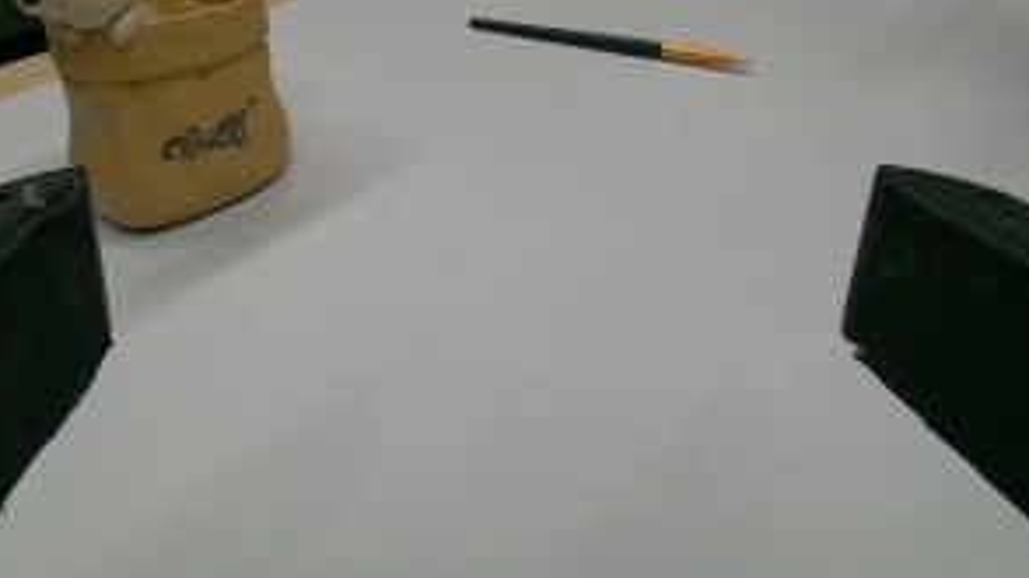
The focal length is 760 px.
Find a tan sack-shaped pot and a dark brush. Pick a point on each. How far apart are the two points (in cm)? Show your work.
Tan sack-shaped pot: pixel (173, 96), depth ≈ 25.8 cm
Dark brush: pixel (610, 40), depth ≈ 39.8 cm
Difference in the image plane ≈ 18.9 cm
Depth difference = 39.8 - 25.8 = 14.0 cm
Distance = √(difference in the image plane² + depth difference²) = √(18.9² + 14.0²) = 23.5 cm
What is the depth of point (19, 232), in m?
0.073
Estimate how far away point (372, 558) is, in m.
0.171
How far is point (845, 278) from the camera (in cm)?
24.1
